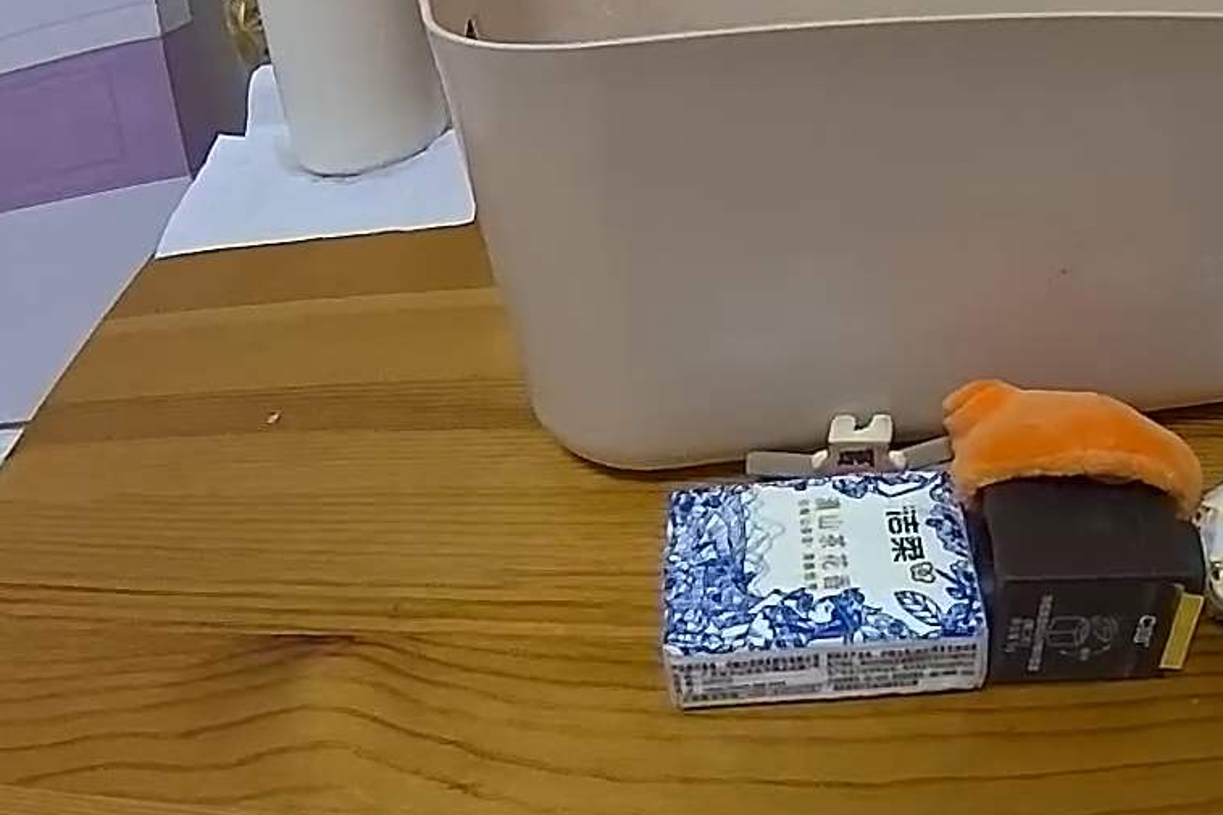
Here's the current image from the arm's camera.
### Which way must the camera pan, right or left, for the beige tub @ column 818, row 129 to arrive at the middle of the frame?
right

### If the wrist turned the camera toward the dark box @ column 1096, row 581, would it be turning left or right?
right

